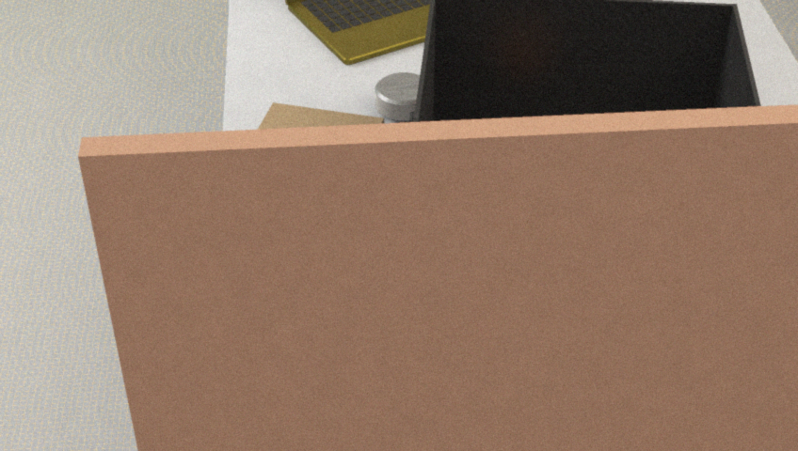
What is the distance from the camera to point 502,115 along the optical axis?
176.9 centimetres

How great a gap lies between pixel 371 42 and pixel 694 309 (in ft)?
3.79

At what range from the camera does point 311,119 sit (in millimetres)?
1732

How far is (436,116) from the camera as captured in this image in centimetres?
178.1

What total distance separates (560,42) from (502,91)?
4.40 inches

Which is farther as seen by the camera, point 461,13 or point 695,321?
point 461,13

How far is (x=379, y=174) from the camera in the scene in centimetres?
78.1

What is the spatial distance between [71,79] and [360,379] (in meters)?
2.29

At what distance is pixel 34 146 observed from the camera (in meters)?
2.79

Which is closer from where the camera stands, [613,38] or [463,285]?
[463,285]

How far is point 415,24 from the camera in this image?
78.58 inches

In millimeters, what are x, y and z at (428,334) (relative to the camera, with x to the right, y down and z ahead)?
(21, 76, 874)

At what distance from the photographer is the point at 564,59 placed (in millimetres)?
1702

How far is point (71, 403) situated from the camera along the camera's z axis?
7.205 ft

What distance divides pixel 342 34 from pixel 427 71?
0.44m

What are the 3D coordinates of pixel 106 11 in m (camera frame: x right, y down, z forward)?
(-0.762, -0.558, 3.251)

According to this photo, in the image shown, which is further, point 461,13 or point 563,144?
point 461,13

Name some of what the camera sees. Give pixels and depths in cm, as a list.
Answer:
- can [397,96]: 179.6 cm
